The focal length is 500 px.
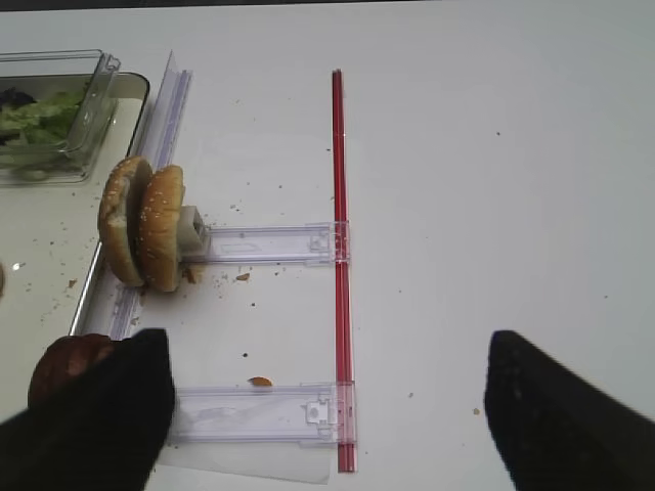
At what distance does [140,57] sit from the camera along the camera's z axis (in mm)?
565

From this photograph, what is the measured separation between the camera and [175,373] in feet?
1.13

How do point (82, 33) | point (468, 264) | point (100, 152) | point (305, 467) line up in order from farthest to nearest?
1. point (82, 33)
2. point (100, 152)
3. point (468, 264)
4. point (305, 467)

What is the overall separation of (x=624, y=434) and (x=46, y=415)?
0.293 feet

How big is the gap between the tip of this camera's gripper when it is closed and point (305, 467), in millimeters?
221

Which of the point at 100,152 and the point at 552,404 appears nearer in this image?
the point at 552,404

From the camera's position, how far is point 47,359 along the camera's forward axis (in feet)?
0.93

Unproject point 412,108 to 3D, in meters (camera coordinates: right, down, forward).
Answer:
(0.083, -0.122, 0.504)

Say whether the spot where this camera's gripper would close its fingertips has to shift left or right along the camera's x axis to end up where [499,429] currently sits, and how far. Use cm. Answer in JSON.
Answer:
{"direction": "right", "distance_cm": 3.8}

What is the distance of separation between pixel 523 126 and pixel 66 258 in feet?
1.40

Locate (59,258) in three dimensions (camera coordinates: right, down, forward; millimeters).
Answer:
(-218, 23, 405)

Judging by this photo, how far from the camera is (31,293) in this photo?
38.6 cm

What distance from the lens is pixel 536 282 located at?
0.38 m

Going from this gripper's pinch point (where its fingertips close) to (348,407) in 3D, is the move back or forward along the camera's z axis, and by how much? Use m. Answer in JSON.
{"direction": "forward", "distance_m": 0.210}

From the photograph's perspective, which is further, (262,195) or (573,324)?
(262,195)

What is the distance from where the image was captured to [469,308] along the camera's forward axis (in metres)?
0.37

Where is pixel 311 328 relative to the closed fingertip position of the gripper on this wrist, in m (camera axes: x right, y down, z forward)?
(-0.013, 0.039, 0.244)

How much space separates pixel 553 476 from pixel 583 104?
19.46 inches

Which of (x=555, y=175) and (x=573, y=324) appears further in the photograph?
(x=555, y=175)

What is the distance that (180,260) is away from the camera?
1.295ft

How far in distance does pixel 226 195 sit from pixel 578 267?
295 millimetres

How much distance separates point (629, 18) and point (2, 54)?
0.69 meters

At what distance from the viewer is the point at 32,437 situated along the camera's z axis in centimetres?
7.4

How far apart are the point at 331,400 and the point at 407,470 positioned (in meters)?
0.06

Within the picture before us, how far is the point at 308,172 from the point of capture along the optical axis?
456 millimetres

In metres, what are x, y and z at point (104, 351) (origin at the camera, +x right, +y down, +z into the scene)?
(-0.132, 0.071, 0.294)

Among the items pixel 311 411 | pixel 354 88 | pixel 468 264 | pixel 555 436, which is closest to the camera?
pixel 555 436
